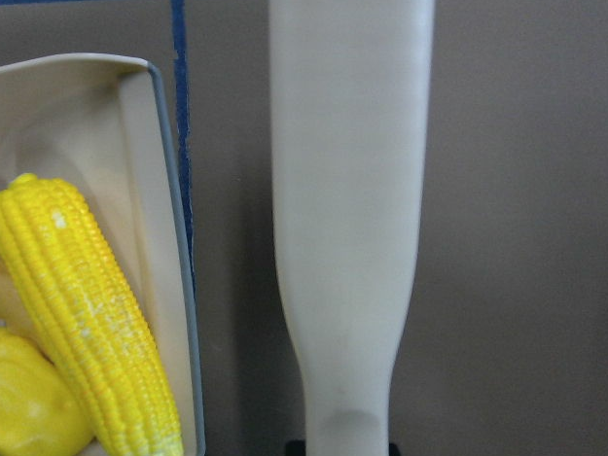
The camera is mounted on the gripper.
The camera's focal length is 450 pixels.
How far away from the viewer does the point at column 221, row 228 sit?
Roughly 13.4 inches.
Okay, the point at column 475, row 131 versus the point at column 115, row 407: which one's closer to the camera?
Looks like the point at column 115, row 407.
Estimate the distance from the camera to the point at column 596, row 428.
About 13.2 inches from the camera.
